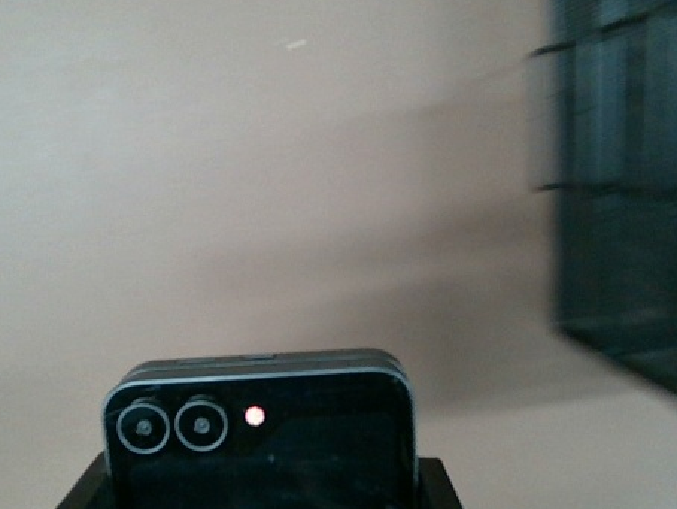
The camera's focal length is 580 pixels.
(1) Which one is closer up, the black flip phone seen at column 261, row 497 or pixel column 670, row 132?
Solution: It's the black flip phone seen at column 261, row 497.
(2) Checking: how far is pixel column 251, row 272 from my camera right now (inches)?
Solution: It's roughly 14.8 inches from the lens.
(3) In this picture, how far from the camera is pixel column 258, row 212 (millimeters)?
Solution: Approximately 371 millimeters.
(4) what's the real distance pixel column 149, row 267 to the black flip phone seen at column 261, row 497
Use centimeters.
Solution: Approximately 25.5 centimeters.
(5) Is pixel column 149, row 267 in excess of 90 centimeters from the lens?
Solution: No.
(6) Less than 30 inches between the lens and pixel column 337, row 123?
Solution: Yes.
